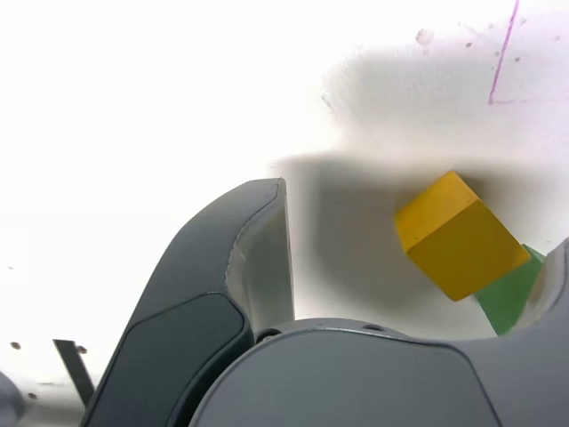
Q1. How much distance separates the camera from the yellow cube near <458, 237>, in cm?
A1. Around 15.3 centimetres

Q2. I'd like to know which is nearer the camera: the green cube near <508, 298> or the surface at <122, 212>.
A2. The green cube near <508, 298>

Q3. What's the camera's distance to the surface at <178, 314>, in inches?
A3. Around 2.8 inches

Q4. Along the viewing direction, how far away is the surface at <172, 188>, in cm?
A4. Around 20.9 centimetres

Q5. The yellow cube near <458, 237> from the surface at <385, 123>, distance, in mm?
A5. Around 66 millimetres

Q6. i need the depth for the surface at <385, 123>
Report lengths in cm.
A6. Around 17.5 centimetres

